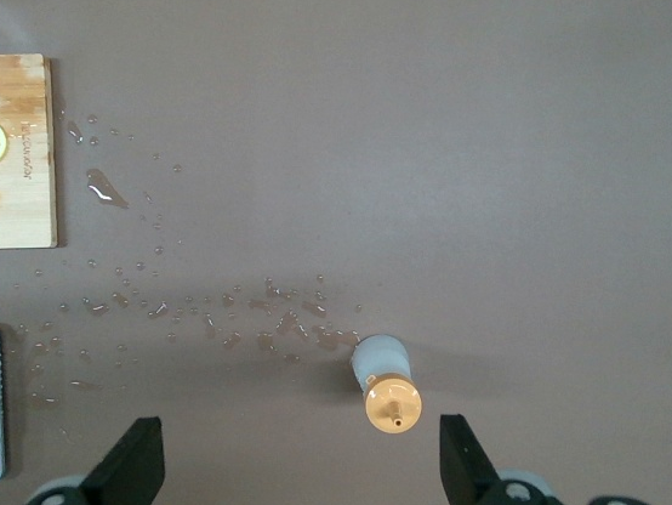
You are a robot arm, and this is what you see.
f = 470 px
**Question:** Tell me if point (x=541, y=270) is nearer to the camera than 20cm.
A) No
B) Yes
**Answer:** A)

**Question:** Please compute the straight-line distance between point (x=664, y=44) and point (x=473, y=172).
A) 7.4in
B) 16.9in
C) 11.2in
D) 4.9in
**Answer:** C)

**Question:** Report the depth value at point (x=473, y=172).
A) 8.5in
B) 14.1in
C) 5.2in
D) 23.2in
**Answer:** D)

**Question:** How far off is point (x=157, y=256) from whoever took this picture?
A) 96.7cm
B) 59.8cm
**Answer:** B)

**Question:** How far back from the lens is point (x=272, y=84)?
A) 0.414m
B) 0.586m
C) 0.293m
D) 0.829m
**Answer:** B)

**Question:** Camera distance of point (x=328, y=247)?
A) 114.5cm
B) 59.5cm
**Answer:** B)

